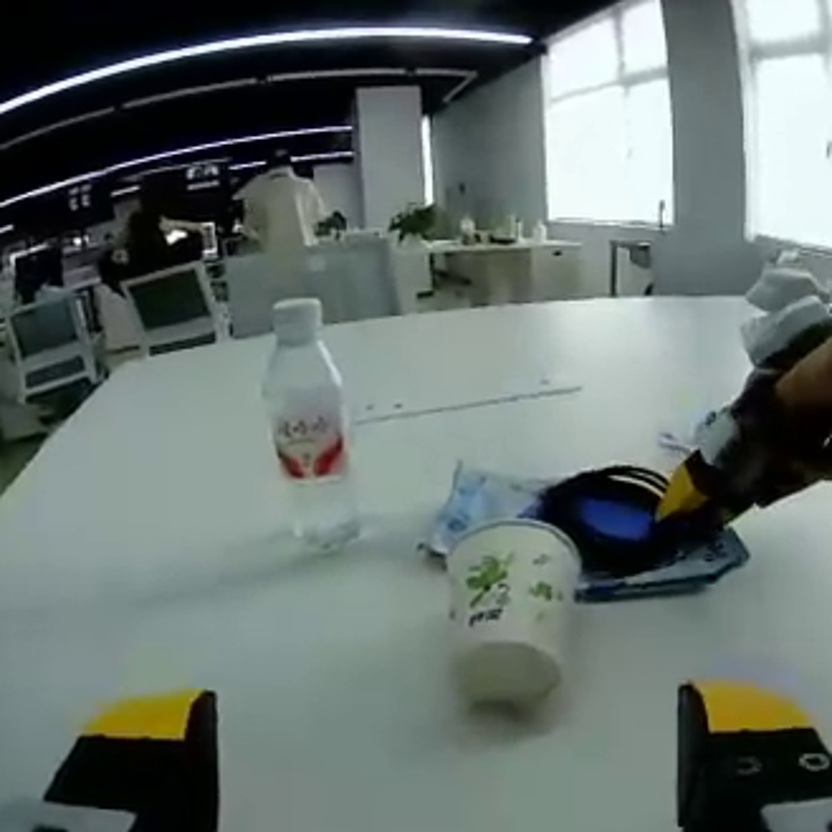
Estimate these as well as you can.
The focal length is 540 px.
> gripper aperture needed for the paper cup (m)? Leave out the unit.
0.057
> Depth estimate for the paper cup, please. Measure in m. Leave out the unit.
0.256
